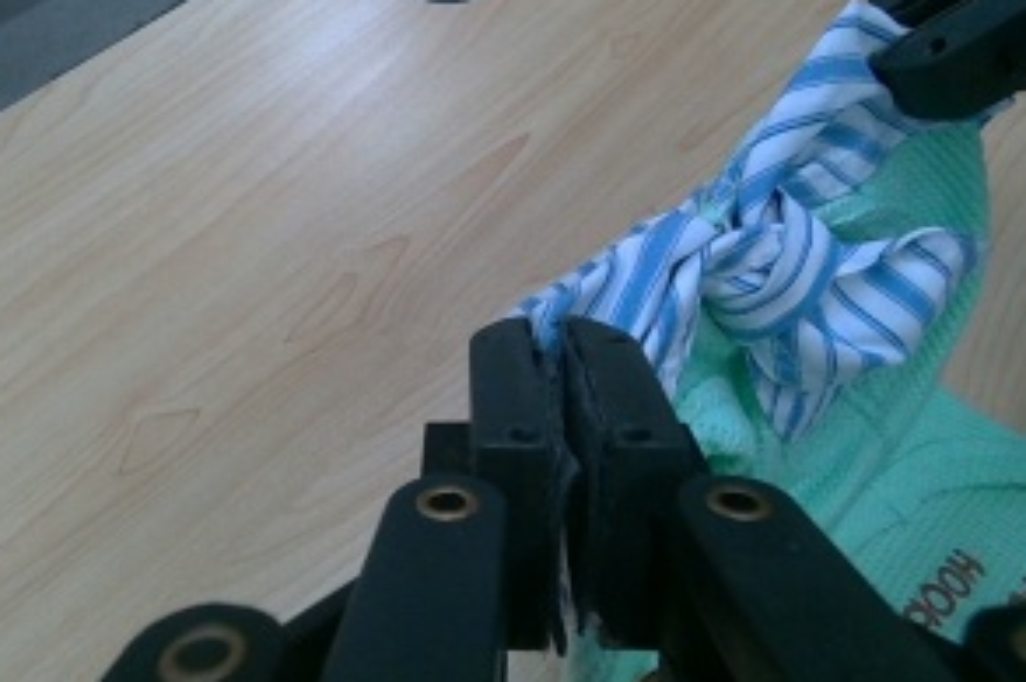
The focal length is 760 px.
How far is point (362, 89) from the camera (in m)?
0.335
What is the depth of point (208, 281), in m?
0.284
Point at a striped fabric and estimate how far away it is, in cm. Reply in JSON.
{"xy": [828, 306], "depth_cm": 12.5}
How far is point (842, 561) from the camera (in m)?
0.061
